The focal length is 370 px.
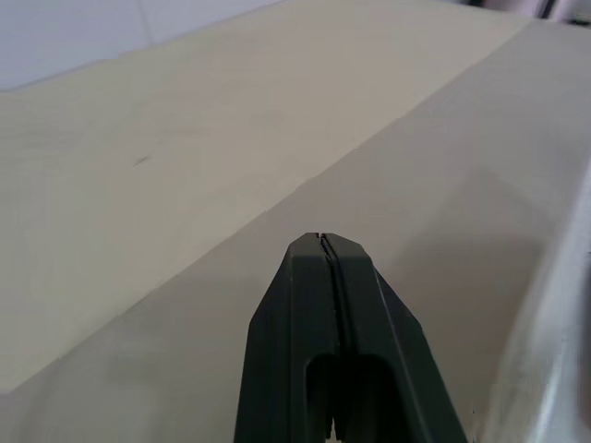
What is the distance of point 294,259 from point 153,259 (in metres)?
0.194

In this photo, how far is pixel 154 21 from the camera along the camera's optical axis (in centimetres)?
52.9

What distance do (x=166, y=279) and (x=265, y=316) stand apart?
18.4 cm

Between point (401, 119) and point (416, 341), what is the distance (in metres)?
0.344

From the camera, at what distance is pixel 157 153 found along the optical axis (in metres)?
0.334

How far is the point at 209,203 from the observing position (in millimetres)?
283

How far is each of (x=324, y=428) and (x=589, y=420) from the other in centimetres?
15.4

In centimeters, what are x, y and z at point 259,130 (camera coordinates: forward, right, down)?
(35.9, -3.5, -9.2)

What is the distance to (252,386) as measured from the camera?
0.188 feet

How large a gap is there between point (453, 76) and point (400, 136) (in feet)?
0.563

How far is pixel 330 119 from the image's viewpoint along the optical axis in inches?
14.68

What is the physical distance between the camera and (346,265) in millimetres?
73

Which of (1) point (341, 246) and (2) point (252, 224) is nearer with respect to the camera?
(1) point (341, 246)

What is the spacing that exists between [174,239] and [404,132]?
23.6 centimetres

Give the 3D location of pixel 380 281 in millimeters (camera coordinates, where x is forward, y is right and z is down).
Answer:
(72, 17, 11)

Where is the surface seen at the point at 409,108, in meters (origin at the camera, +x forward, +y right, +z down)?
(0.387, 0.123, -0.124)

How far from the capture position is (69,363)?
19.3 centimetres

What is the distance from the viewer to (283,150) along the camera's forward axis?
0.333m

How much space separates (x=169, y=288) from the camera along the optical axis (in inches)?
8.93

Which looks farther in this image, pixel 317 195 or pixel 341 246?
pixel 317 195
